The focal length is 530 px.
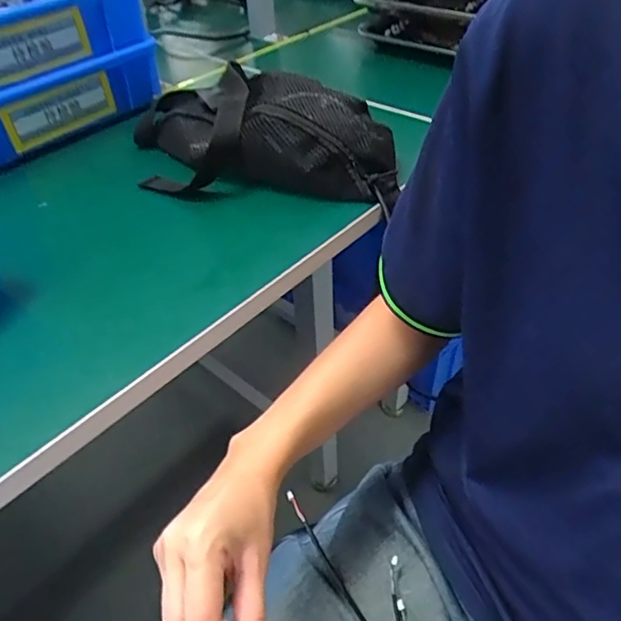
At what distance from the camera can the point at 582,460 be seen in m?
0.290

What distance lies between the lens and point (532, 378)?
0.971ft

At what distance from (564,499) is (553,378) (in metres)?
0.078

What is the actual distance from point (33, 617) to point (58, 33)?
896 mm

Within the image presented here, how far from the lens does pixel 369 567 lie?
444 mm

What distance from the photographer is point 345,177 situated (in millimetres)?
484

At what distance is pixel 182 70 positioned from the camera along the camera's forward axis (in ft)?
2.460

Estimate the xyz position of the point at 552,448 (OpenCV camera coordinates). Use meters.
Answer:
(0.137, 0.078, 0.302)

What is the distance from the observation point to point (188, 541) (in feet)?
0.938

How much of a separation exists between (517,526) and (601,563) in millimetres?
53

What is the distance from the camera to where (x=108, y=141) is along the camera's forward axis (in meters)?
0.605

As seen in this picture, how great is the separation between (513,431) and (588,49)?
0.206m

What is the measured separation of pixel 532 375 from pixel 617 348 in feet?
0.171

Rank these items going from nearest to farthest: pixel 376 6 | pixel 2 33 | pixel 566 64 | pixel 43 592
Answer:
1. pixel 566 64
2. pixel 2 33
3. pixel 376 6
4. pixel 43 592

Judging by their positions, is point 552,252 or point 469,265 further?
point 469,265

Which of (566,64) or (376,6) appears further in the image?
(376,6)

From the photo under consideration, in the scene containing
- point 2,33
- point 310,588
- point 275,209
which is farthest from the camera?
point 2,33

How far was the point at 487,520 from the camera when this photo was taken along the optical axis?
371 mm

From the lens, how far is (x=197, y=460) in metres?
1.054

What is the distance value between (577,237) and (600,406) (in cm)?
8.8

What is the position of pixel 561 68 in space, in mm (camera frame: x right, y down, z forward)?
(110, -106, 234)

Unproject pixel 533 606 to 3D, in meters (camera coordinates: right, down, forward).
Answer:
(0.148, 0.196, 0.353)

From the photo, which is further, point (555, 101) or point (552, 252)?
point (552, 252)
